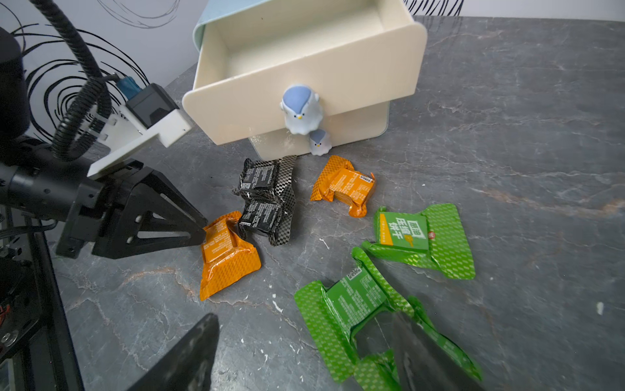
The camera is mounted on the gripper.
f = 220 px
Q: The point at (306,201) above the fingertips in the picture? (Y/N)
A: Y.
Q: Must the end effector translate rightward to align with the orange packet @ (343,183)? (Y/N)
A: Y
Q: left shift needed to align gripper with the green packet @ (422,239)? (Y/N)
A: N
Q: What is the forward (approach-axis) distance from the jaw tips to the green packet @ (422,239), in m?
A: About 0.096 metres.
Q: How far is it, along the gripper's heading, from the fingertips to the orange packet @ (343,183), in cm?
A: Something like 16.2 centimetres.
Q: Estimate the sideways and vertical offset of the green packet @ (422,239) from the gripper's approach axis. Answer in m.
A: Move the gripper 0.103 metres right and 0.033 metres down.
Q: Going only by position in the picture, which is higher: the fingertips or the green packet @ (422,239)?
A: The green packet @ (422,239) is higher in the picture.
